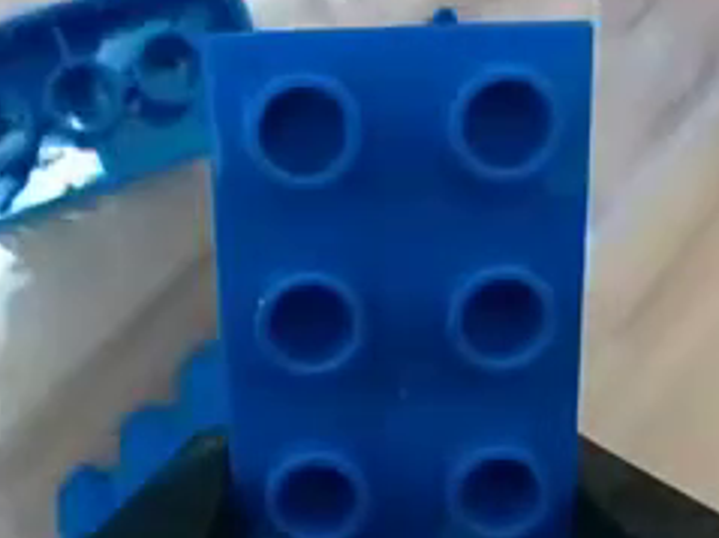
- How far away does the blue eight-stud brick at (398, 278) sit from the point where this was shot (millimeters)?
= 85
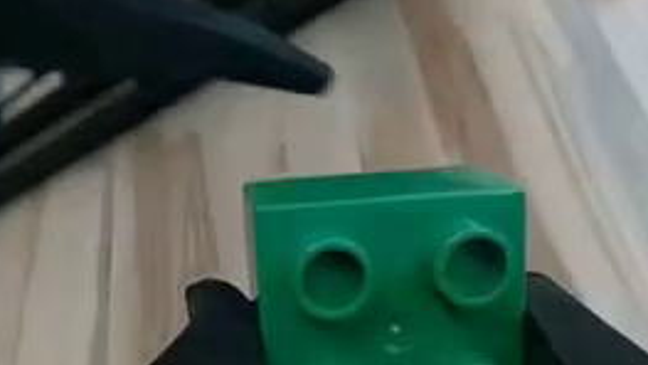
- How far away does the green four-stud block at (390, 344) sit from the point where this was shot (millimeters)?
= 93
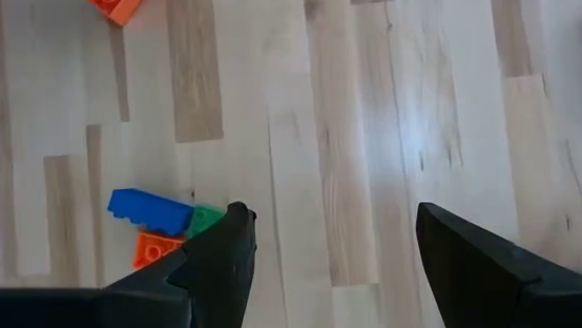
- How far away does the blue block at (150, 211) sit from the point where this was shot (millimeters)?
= 296
